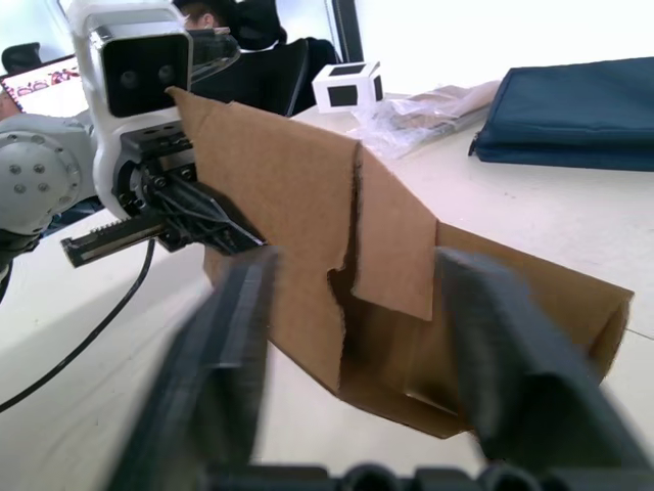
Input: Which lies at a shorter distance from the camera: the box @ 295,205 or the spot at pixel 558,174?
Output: the box @ 295,205
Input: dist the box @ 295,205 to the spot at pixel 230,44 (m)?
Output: approx. 0.157 m
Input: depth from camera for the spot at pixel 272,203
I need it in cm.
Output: approx. 13.8 cm
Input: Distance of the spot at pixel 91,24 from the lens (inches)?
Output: approx. 6.7 in
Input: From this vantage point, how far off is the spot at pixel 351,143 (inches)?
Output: approx. 3.8 in
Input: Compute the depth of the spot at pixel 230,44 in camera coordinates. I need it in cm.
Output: approx. 22.8 cm
